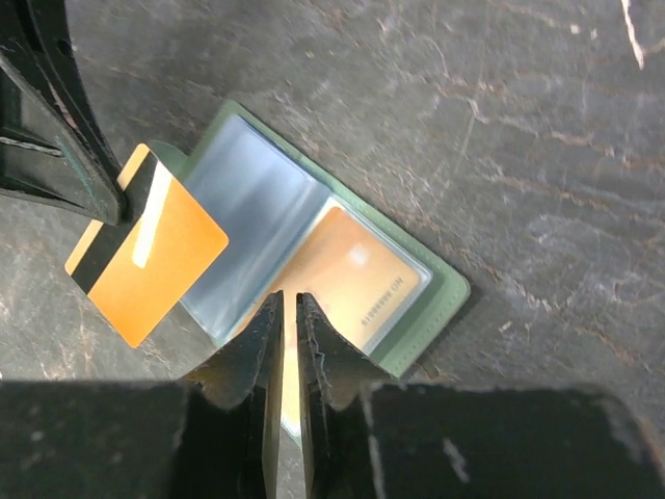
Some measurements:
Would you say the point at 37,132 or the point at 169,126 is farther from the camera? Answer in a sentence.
Of the pair the point at 37,132 and the point at 169,126, the one farther out is the point at 169,126.
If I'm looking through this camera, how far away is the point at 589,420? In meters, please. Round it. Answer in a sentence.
From the look of it, the point at 589,420 is 0.03 m from the camera.
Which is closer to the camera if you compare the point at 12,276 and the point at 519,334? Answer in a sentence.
Between the point at 12,276 and the point at 519,334, the lens is nearest to the point at 519,334.
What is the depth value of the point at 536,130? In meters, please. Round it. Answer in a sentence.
The estimated depth of the point at 536,130 from the camera is 0.19 m.
